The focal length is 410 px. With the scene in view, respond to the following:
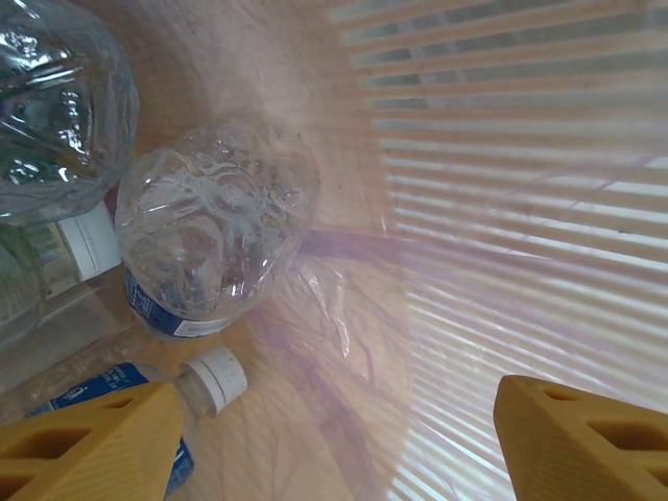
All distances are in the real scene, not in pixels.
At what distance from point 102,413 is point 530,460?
0.268 ft

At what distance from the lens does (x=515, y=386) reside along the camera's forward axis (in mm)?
84

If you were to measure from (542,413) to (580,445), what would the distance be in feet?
0.037

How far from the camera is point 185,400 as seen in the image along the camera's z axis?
0.191 m

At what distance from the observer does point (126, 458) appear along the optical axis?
0.072m

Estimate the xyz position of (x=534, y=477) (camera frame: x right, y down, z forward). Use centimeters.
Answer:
(3.9, 4.3, 7.6)

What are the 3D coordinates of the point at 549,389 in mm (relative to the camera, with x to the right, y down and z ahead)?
(44, 28, 81)

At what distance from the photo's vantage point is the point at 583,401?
75 mm

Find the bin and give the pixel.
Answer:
(501, 208)

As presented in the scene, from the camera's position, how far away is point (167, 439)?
8.8cm

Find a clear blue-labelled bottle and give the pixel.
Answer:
(214, 224)

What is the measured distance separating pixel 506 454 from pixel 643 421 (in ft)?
0.096

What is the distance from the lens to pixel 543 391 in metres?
0.079

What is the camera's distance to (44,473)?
0.057 m

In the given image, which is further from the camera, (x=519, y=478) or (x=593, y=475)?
(x=519, y=478)

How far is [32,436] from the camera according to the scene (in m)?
0.070

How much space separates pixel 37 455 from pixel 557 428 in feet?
0.295
